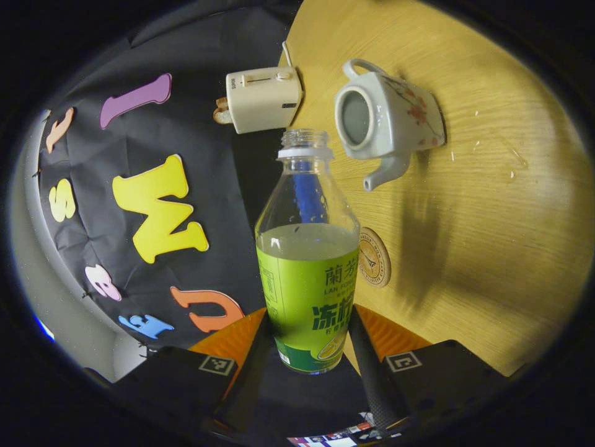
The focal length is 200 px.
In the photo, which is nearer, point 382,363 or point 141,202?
point 382,363

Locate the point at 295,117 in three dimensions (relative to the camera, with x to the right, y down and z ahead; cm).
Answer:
(-0.9, -31.4, 45.2)

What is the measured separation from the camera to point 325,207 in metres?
0.097

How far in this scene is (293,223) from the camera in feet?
0.308

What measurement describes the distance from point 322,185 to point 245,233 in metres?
0.523

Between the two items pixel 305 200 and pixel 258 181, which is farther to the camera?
pixel 258 181

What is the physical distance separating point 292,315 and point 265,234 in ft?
0.172

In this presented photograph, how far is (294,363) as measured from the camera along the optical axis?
0.114 metres

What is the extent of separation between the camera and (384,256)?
228mm

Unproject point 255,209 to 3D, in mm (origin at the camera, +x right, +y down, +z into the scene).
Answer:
(-124, -47, 575)

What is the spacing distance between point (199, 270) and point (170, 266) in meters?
0.121

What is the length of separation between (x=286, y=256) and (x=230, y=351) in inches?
2.61

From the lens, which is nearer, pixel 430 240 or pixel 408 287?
pixel 430 240

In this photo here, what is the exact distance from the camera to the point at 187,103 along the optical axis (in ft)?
1.430

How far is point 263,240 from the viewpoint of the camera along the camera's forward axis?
100mm

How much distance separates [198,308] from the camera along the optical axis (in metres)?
0.662

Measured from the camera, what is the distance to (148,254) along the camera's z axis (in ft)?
1.805
